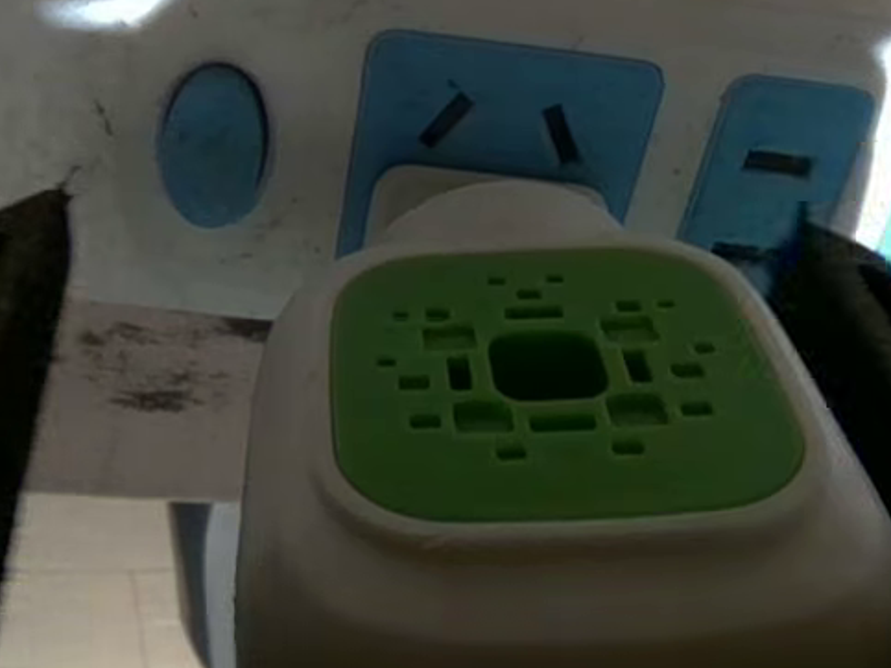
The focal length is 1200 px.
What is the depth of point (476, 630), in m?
0.075
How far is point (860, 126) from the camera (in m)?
0.140
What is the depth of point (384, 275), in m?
0.099
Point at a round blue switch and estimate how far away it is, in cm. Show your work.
Pixel: (214, 120)
Edges: (157, 145), (266, 145)
Apparent size = 266 - 157 = 109 px
Real size ≈ 1.3 cm
Depth = focal length × real size / apparent size = 1200 × 1.3 / 109 = 14.3 cm
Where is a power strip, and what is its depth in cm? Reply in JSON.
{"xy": [222, 37], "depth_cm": 13.7}
